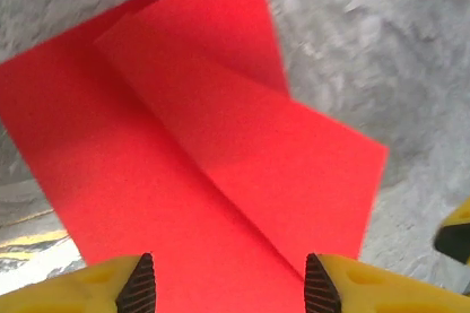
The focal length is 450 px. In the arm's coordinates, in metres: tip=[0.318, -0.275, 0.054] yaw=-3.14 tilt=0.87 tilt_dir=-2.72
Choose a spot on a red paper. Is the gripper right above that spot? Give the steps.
Red paper: pixel (129, 190)
Where the gripper would land: (117, 227)
Gap right in the picture ~ 0.003 m
Gap up in the picture ~ 0.010 m
Picture right, in the arm's axes = (cos(yaw), sin(yaw)) = (cos(-3.14), sin(-3.14)) = (-1.000, -0.002)
Picture up, in the arm's axes = (-sin(yaw), cos(yaw)) = (0.002, -1.000)
Move = gap right * picture right + gap up * picture up = 0.003 * (-1.000, -0.002) + 0.010 * (0.002, -1.000) = (-0.003, -0.010) m
New position = tip + move = (0.318, -0.275) + (-0.003, -0.010) = (0.315, -0.285) m
Length of the move = sqrt((-0.003)**2 + (-0.010)**2) = 0.010 m
Lined up (within 0.02 m)? 0.010 < 0.02, so yes
